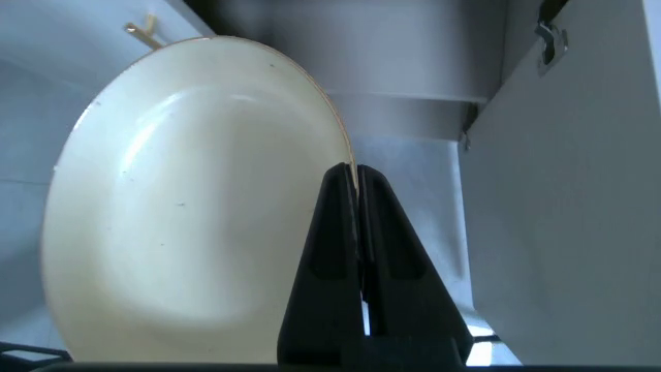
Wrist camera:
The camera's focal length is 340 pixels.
From the viewpoint of this photo, the plate located at (196,207) is 16.8 cm away.
Out of the surface at (412,162) and the surface at (158,335), closest to the camera is the surface at (158,335).
The surface at (103,138) is at a depth of 15.9 cm.
